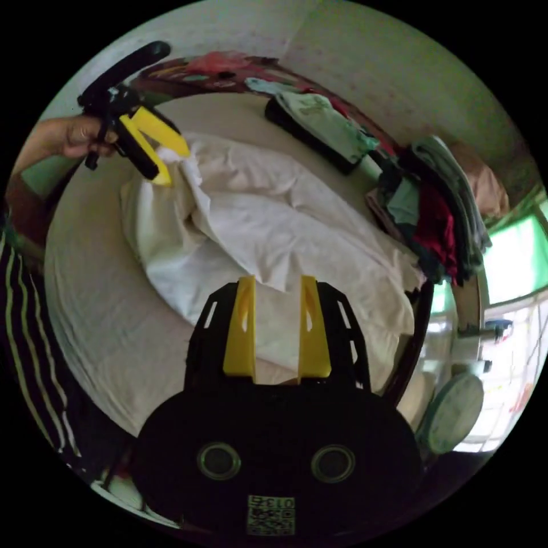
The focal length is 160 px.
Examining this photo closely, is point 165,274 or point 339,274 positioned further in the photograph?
point 339,274

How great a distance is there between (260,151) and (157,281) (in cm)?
29.5

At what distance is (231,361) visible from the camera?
63 millimetres

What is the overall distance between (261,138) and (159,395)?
49.3 cm

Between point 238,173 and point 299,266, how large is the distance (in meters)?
0.18

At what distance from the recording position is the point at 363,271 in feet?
0.93

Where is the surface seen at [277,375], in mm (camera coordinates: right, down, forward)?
(1, 126, 192)

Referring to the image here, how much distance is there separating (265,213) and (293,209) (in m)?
0.06

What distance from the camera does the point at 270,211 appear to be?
0.767ft

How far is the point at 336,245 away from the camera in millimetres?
276

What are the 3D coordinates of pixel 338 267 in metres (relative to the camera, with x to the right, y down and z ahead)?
(0.107, -0.022, 0.264)

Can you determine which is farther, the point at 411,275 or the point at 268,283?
the point at 411,275

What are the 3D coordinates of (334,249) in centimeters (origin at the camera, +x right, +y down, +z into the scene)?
(10.3, -5.4, 27.1)

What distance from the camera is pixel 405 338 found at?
1.014 ft

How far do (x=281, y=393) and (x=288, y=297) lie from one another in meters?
0.17

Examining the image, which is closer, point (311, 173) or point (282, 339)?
point (282, 339)

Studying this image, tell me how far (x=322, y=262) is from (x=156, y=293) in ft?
0.79

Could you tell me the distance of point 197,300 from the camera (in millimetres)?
179

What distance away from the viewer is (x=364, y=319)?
26.3 cm

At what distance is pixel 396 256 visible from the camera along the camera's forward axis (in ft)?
1.01

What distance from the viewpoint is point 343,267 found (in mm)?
269
